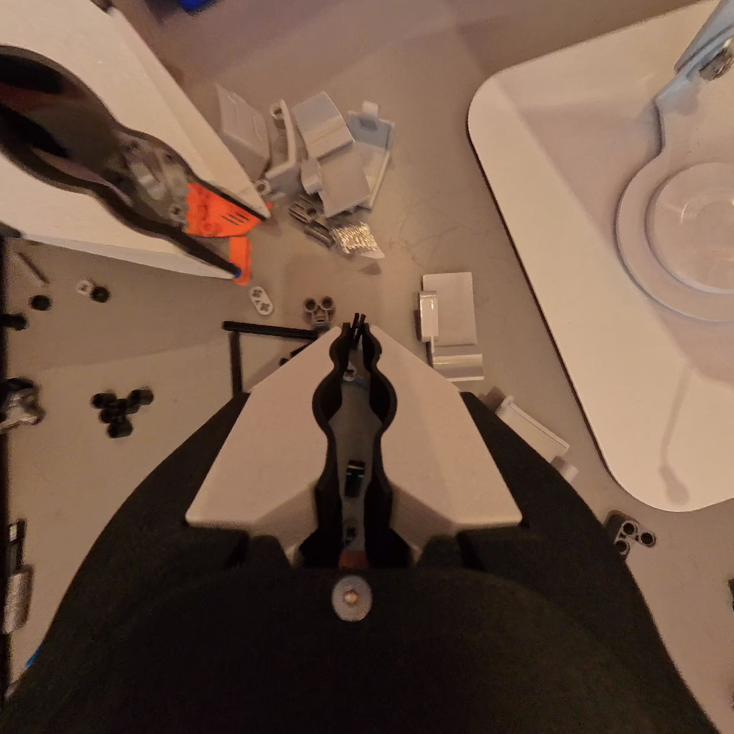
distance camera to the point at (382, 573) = 5.3 centimeters.
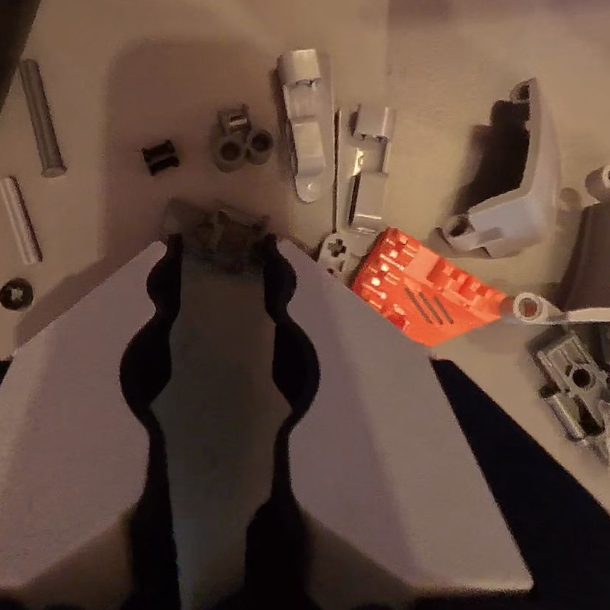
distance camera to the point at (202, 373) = 15.4 centimeters.
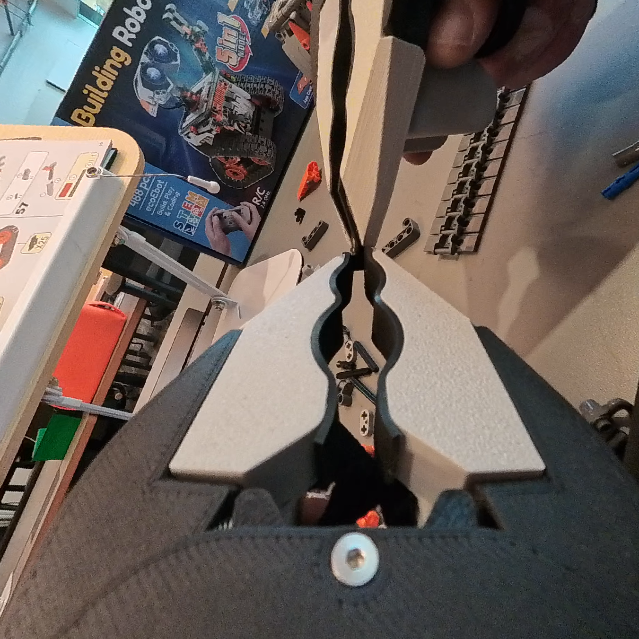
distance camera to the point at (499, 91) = 22.1 centimeters.
